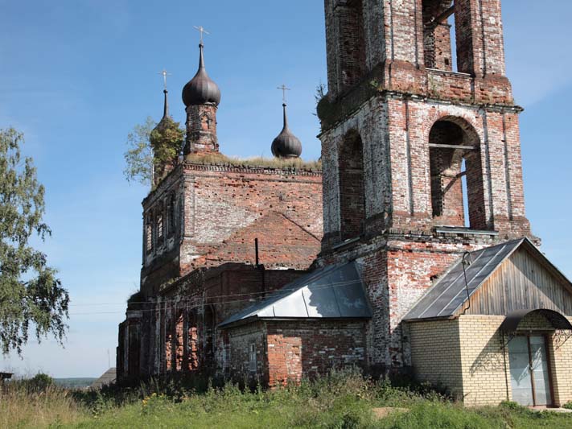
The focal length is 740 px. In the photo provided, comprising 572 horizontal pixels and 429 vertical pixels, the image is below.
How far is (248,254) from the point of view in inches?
910

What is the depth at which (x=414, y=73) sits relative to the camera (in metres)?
15.3

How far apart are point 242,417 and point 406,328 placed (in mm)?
3849

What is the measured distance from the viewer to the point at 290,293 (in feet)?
47.9

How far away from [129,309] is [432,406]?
19118mm

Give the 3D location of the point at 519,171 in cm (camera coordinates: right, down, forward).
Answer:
(487, -89, 1541)

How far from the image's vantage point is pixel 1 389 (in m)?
15.0

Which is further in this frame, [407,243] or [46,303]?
[46,303]

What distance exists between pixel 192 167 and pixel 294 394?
41.4ft

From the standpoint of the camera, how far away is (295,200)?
25076mm

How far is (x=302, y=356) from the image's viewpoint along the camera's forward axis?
13864mm

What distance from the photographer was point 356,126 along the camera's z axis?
1587 centimetres

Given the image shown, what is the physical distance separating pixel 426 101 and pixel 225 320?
6.71 meters

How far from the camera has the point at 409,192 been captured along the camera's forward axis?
14635 mm

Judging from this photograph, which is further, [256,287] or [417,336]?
[256,287]

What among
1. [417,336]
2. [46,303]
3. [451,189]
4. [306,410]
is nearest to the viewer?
[306,410]

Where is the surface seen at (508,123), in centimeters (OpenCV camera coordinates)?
(474, -193, 1568)

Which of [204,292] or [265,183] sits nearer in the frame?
[204,292]

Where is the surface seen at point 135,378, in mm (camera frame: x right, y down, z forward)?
(-5126, 5594, 25316)

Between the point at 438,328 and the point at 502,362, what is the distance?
1194 mm

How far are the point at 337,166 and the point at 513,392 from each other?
6318 millimetres

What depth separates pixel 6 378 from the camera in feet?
74.8

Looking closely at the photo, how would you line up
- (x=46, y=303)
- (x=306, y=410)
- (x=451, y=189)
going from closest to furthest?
(x=306, y=410)
(x=451, y=189)
(x=46, y=303)
